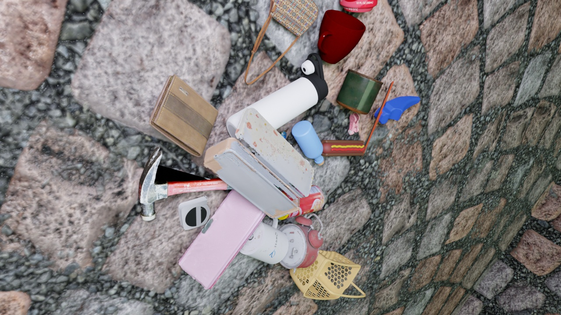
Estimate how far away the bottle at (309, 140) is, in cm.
92.9
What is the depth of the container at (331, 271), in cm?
112.4
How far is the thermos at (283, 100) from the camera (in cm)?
80.3
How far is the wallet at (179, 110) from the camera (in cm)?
69.6
